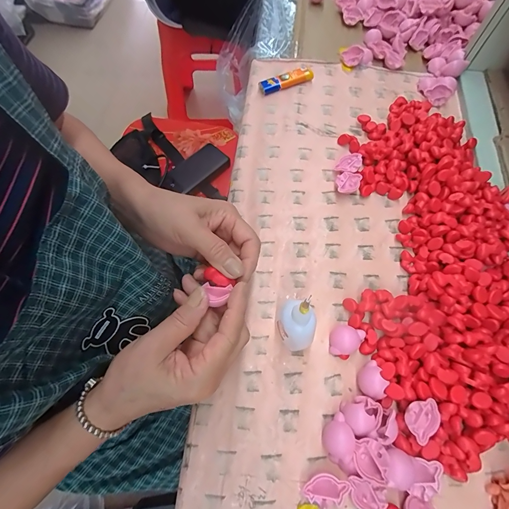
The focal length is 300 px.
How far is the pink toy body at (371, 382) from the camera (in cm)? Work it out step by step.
Opposite edges: (361, 367), (383, 397)
True size ≈ 3.5 cm
Size in the image = √((383 − 361)² + (397 − 367)²) = 37 px
Distance from the camera = focal length × true size / size in the image = 300 × 3.5 / 37 = 28.4 cm
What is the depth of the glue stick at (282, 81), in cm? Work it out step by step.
Opposite edges: (259, 89), (312, 72)
True size ≈ 8.2 cm
Size in the image = √((312 − 259)² + (89 − 72)²) = 56 px
Distance from the camera = focal length × true size / size in the image = 300 × 8.2 / 56 = 43.9 cm
